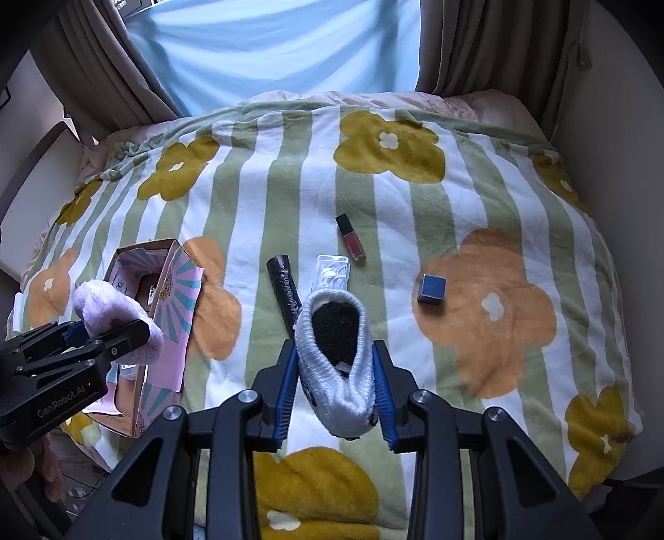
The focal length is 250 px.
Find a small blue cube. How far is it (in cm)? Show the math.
Pixel: (432, 285)
Edge pixels: (429, 304), (433, 275)
Apparent span = sqrt((433 - 429)^2 + (304 - 275)^2) = 29 px
Physical span ≈ 4.4 cm
Distance = focal length * physical span / apparent span = 250 * 4.4 / 29 = 37.9 cm
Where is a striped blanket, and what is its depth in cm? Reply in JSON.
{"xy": [480, 207], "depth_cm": 39.3}
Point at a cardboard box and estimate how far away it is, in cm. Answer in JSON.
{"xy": [155, 272], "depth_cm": 43.8}
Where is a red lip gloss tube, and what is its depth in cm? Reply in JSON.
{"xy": [356, 250], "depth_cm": 41.8}
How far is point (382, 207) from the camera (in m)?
0.44
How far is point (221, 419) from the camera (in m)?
0.06
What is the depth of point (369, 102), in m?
0.58
